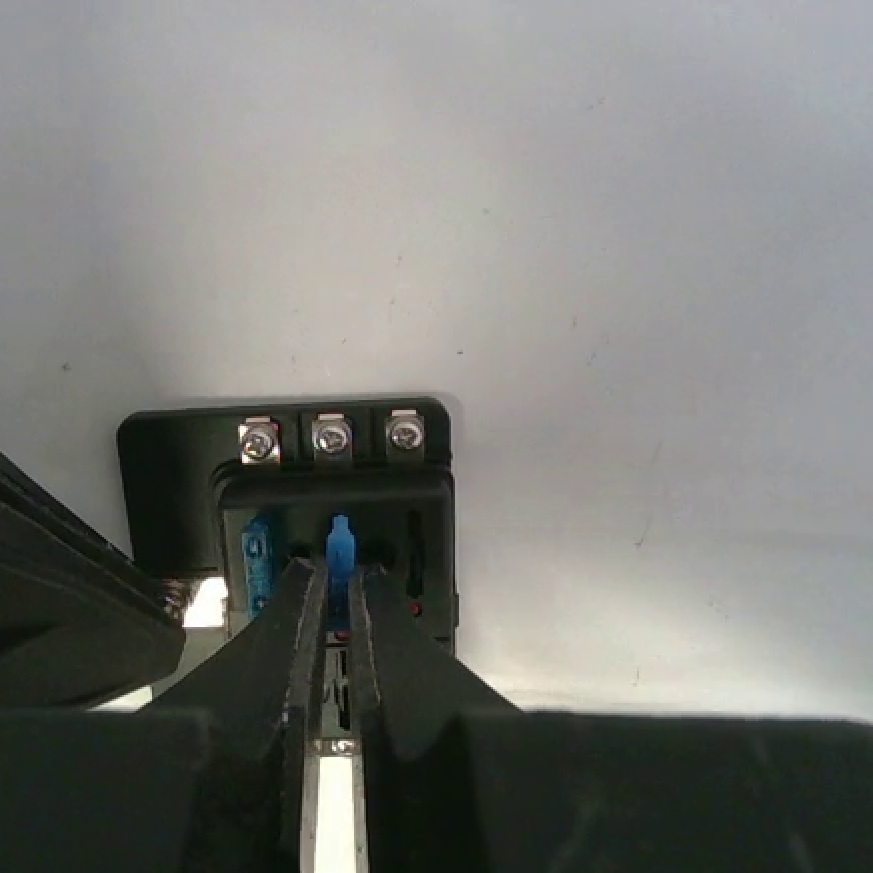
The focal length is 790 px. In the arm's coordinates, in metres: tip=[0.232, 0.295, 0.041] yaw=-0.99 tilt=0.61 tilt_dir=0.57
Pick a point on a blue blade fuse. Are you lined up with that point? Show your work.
Blue blade fuse: pixel (338, 540)
Spot straight below the gripper: (322, 571)
Error right in the image ≈ 0.003 m
Error up in the image ≈ 0.005 m
Image right, in the arm's axes = (cos(yaw), sin(yaw)) = (cos(-0.99), sin(-0.99)) = (0.549, -0.836)
Image up, in the arm's axes = (-sin(yaw), cos(yaw)) = (0.836, 0.549)
Move = error right * image right + error up * image up = 0.003 * (0.549, -0.836) + 0.005 * (0.836, 0.549) = (0.006, 0.000) m
Goal = tip + move = (0.232, 0.295) + (0.006, 0.000) = (0.238, 0.295) m
Length of the move = sqrt(0.006^2 + 0.000^2) = 0.006 m
Lined up (within 0.02 m)? 0.006 < 0.02, so yes
